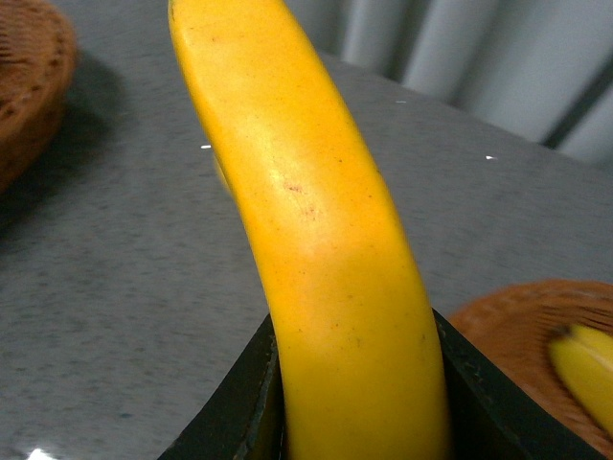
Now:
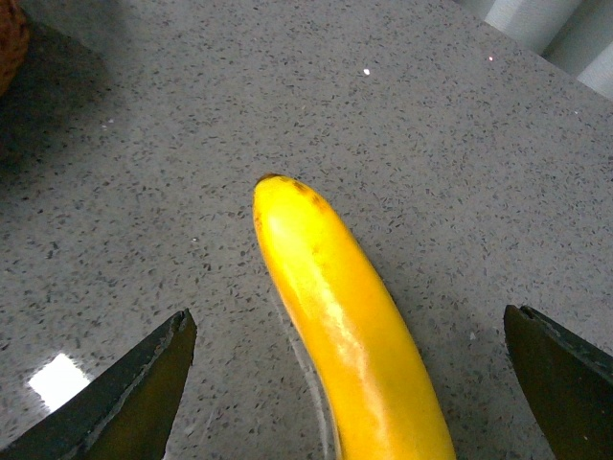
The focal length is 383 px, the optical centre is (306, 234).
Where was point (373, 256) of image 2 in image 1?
hidden
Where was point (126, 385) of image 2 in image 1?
on the gripper
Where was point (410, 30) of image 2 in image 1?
hidden
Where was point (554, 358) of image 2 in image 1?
on the gripper
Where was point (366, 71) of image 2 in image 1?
hidden
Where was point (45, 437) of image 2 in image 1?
on the gripper
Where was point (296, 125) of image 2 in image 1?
hidden
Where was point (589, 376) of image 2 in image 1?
on the gripper
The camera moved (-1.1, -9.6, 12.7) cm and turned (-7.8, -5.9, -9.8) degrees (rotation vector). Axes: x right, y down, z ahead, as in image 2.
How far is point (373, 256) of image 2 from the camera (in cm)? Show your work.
Same point in image 1: hidden, so can't triangulate
Estimated depth ≈ 17.3 cm
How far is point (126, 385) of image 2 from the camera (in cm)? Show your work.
Same point in image 1: it moves with the camera, so can't triangulate
Estimated depth ≈ 7.3 cm
